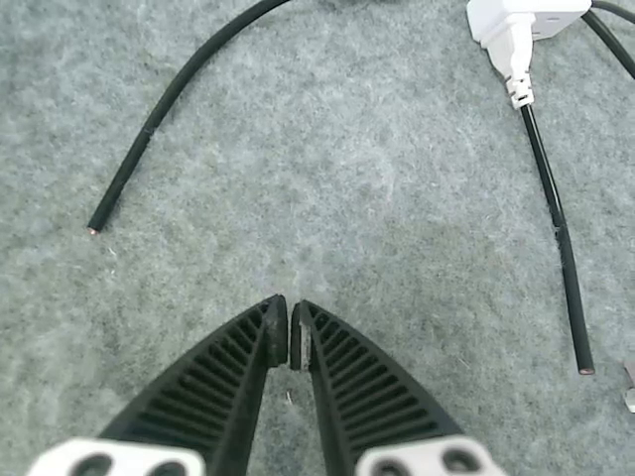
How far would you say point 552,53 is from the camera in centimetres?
23.4

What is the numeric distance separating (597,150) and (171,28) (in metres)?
0.21

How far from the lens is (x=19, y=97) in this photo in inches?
5.76

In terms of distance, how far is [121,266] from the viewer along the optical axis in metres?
0.14

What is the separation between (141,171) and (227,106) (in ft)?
0.13

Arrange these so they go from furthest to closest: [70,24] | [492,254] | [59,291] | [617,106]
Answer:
[617,106] → [492,254] → [70,24] → [59,291]

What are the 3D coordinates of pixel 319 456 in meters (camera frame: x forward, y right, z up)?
(0.146, -0.002, -0.071)

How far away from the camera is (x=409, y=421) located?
85 mm

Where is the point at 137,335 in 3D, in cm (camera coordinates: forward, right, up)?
(13.9, -5.9, -3.0)

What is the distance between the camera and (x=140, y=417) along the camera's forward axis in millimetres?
82

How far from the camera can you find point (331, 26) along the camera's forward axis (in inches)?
7.62

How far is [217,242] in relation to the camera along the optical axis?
15.5 cm

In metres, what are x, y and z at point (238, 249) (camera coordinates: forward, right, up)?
(0.156, -0.031, -0.004)

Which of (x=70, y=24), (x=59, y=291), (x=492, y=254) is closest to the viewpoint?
(x=59, y=291)

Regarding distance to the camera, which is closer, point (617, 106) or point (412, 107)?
point (412, 107)

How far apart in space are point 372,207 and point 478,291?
0.06m

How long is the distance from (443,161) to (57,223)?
14.7cm

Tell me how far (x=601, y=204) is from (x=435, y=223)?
0.310 feet

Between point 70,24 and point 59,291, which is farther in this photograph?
point 70,24

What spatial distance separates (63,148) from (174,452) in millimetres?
117

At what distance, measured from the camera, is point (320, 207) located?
0.17 m

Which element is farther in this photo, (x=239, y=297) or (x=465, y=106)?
(x=465, y=106)

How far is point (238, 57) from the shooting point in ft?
0.57
